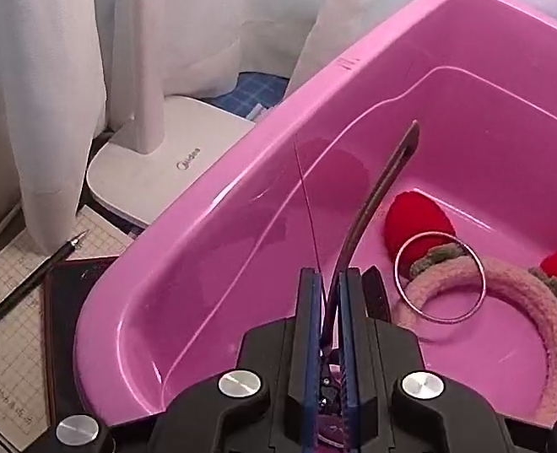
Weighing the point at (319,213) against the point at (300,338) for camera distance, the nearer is the point at (300,338).
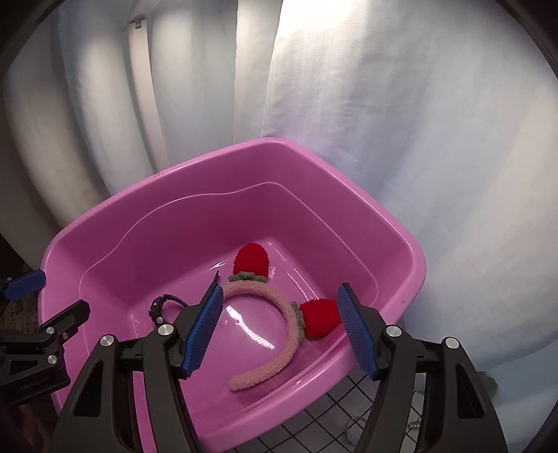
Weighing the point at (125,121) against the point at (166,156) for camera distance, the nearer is the point at (125,121).
